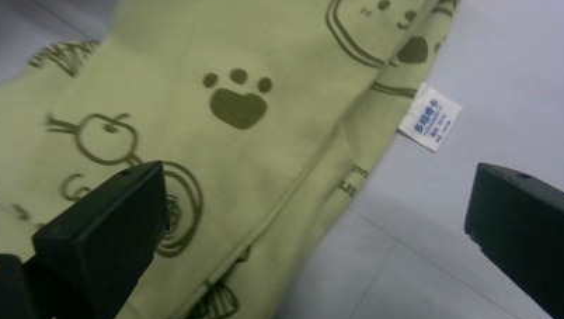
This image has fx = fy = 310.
Point to the small white label.
Answer: (x=430, y=117)
Locate the cloth with one point.
Answer: (x=222, y=129)
